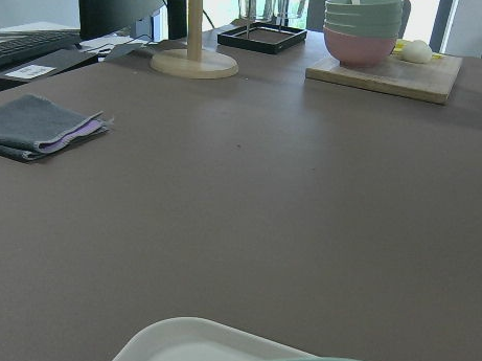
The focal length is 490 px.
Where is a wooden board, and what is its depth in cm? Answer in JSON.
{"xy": [428, 82], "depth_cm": 82.2}
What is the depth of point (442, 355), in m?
0.306
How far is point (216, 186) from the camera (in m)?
0.471
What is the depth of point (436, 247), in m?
0.412
